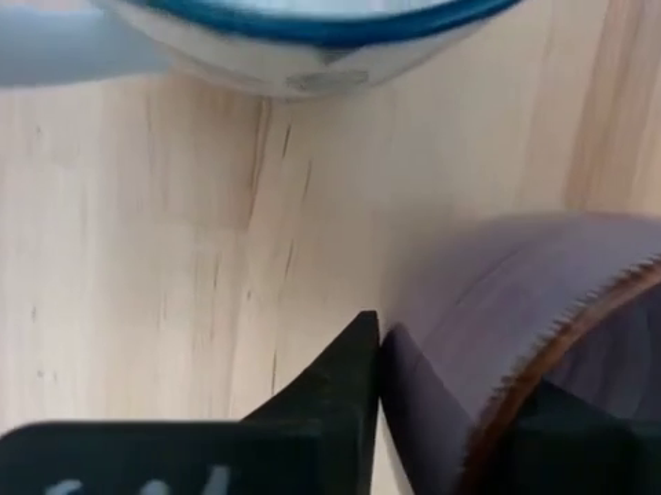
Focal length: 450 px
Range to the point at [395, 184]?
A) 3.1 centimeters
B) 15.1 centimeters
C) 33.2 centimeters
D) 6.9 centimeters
B)
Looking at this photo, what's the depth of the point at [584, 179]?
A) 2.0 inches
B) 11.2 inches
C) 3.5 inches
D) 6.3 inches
D)
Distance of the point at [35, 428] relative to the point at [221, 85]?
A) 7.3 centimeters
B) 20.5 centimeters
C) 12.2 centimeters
C)
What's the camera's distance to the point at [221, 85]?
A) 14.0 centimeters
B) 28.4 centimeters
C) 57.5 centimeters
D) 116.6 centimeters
A)
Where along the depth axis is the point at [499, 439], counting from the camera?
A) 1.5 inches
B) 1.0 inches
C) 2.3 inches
C)
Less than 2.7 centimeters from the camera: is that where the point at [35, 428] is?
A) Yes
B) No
B)
